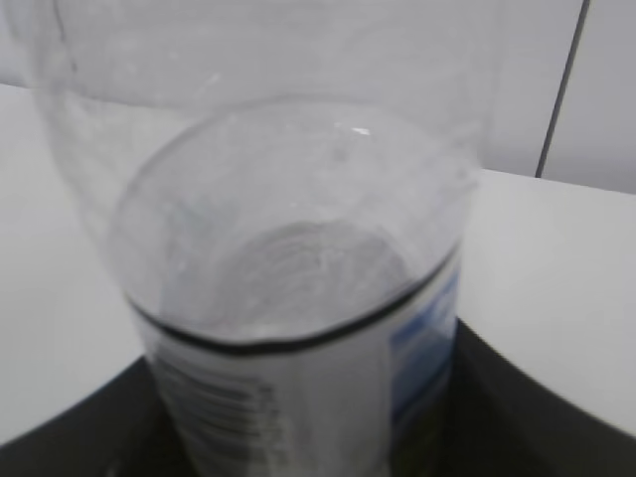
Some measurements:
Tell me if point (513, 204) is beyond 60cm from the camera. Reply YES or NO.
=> NO
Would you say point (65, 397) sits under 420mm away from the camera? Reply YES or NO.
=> YES
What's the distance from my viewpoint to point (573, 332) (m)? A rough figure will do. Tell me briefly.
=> The z-distance from the camera to point (573, 332) is 0.22m.
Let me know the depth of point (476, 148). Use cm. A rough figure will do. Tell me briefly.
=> Point (476, 148) is at a depth of 34cm.
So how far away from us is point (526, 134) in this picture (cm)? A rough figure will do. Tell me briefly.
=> The estimated depth of point (526, 134) from the camera is 33cm.
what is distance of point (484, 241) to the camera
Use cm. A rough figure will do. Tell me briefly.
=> The camera sees point (484, 241) at a depth of 27cm.
